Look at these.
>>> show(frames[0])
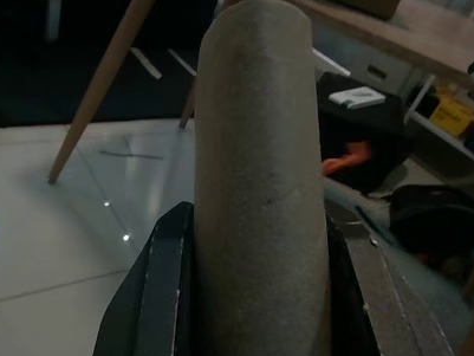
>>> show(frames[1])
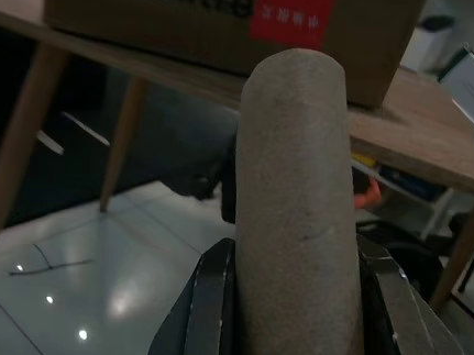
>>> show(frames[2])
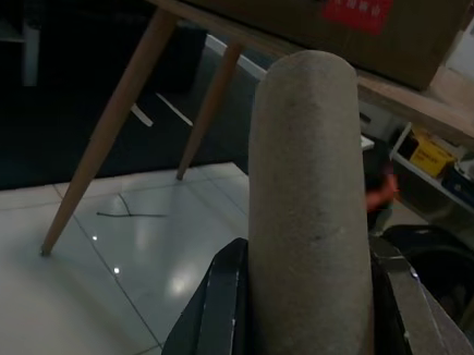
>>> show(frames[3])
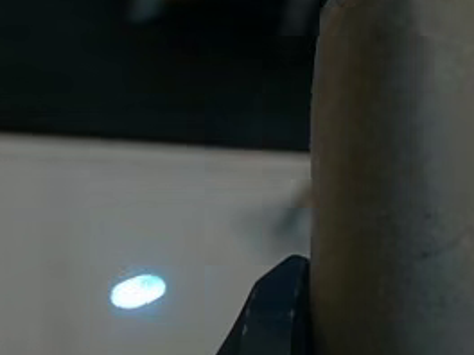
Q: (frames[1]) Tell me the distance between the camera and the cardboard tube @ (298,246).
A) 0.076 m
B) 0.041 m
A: A) 0.076 m
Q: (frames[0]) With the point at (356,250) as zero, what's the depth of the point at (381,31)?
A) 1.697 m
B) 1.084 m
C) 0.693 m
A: C) 0.693 m
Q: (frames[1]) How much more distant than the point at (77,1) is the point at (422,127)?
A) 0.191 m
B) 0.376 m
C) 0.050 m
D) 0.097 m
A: D) 0.097 m
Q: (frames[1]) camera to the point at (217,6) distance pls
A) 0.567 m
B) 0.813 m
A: A) 0.567 m
